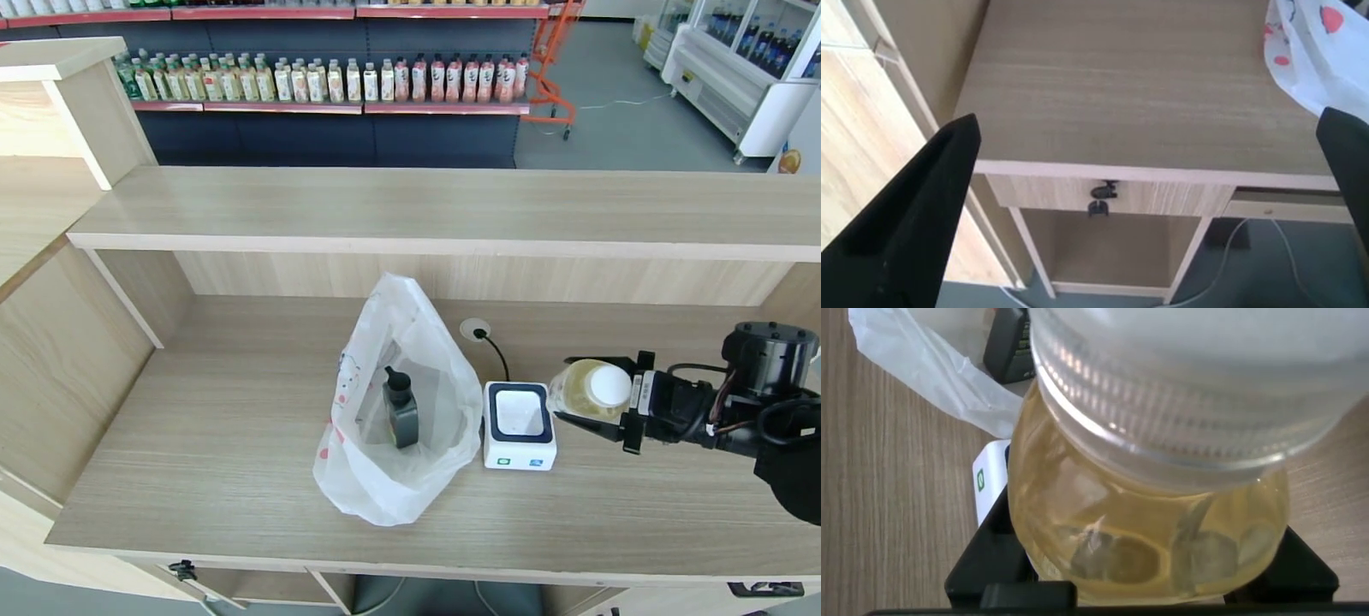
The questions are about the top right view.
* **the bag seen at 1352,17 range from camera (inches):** 15.8
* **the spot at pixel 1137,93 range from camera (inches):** 19.3
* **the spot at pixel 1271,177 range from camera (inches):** 17.2
